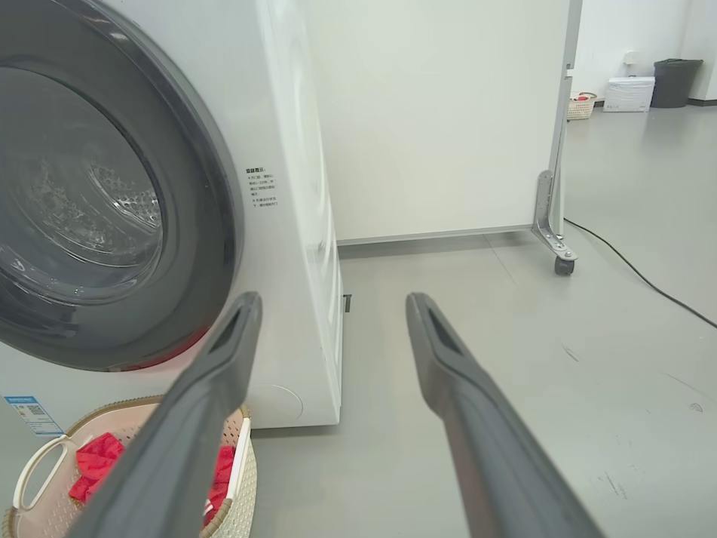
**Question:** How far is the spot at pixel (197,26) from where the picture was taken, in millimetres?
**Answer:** 332mm

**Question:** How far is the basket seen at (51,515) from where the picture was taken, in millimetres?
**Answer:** 397mm

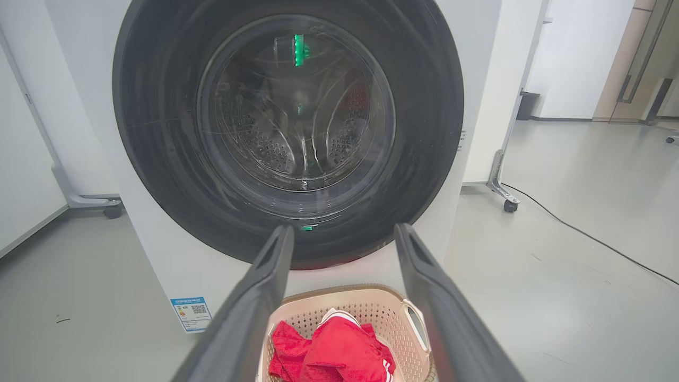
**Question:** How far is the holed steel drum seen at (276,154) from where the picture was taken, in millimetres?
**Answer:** 443mm

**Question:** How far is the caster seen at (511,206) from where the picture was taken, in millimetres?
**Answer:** 1083mm

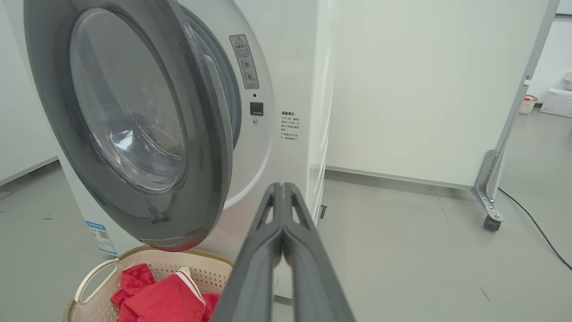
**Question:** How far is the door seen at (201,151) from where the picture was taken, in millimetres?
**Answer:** 288mm

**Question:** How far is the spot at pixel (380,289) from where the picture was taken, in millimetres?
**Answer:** 634mm

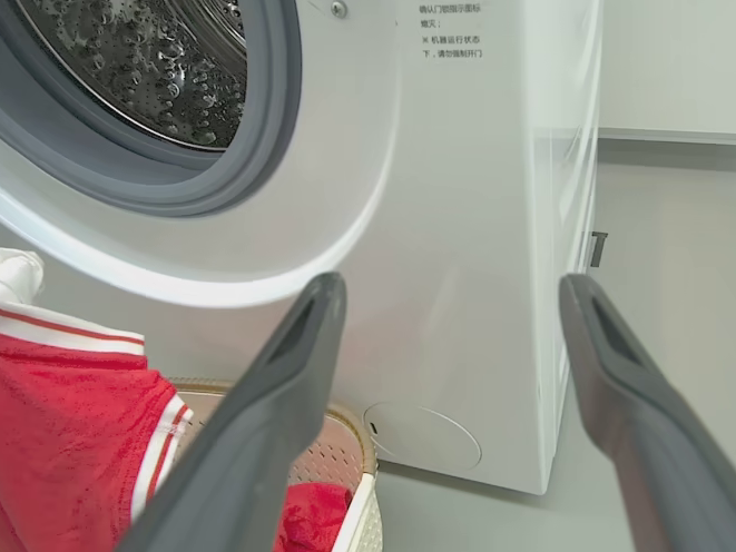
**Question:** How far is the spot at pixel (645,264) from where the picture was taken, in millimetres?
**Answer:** 706mm

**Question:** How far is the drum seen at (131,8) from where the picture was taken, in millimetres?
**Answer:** 628mm

